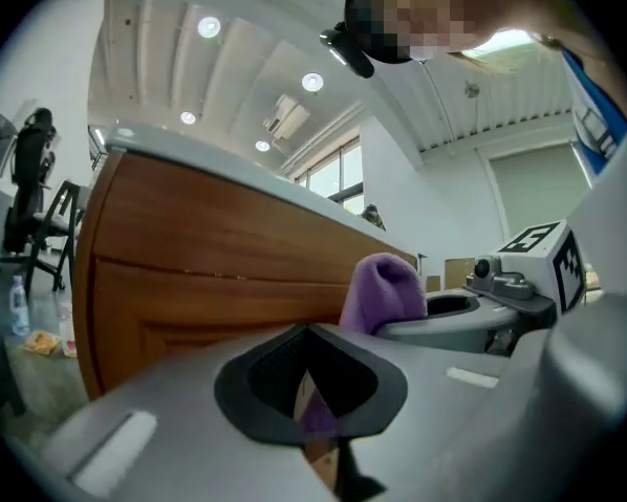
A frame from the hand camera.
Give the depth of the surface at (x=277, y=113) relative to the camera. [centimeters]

It's roughly 366.3 cm from the lens.

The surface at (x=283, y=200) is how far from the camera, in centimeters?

That's 13.8 cm.

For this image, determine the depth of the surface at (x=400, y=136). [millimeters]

Depth: 1844 mm.

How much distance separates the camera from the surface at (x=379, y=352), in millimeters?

Somewhere near 65 mm.

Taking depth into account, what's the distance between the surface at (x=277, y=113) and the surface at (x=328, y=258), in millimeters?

It comes to 5436 mm.

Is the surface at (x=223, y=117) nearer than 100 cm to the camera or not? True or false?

false

